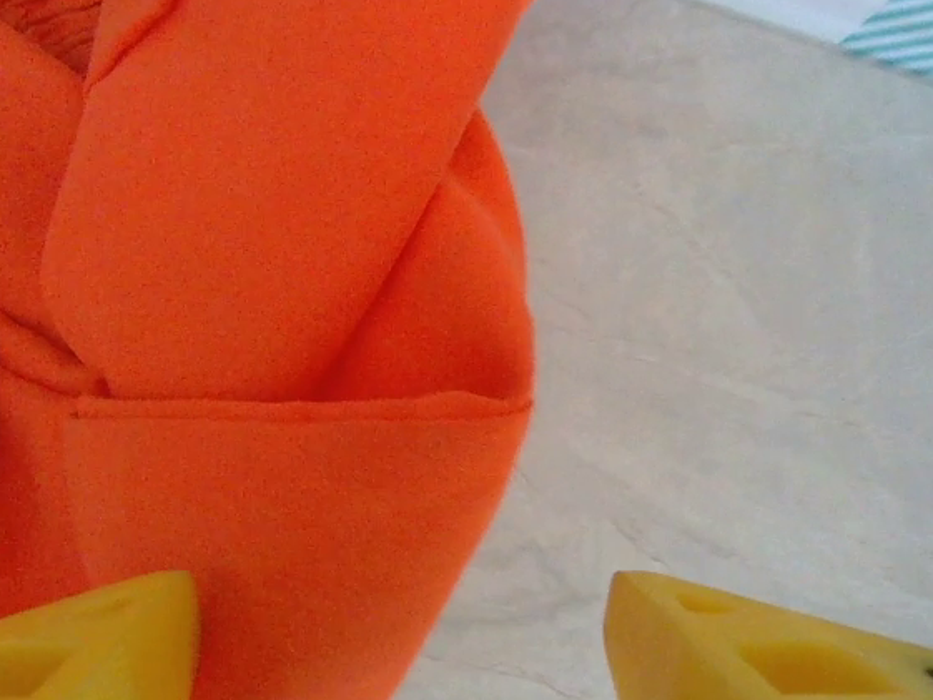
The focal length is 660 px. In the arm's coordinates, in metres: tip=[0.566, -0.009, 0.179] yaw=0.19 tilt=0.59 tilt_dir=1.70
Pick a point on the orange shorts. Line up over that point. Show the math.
Orange shorts: at (256, 291)
Going straight down, the gripper lands at: (403, 606)
Gap right in the picture: about -0.024 m
Gap up in the picture: about 0.049 m
Picture right, in the arm's axes = (cos(yaw), sin(yaw)) = (cos(0.19), sin(0.19)) = (0.982, 0.189)
Picture up, in the arm's axes = (-sin(yaw), cos(yaw)) = (-0.189, 0.982)
Move = gap right * picture right + gap up * picture up = -0.024 * (0.982, 0.189) + 0.049 * (-0.189, 0.982) = (-0.033, 0.044) m
Target = tip + move = (0.566, -0.009) + (-0.033, 0.044) = (0.533, 0.035) m
Length of the move = sqrt((-0.033)^2 + 0.044^2) = 0.055 m
Already lined up (within 0.02 m)? 0.055 >= 0.02, so no
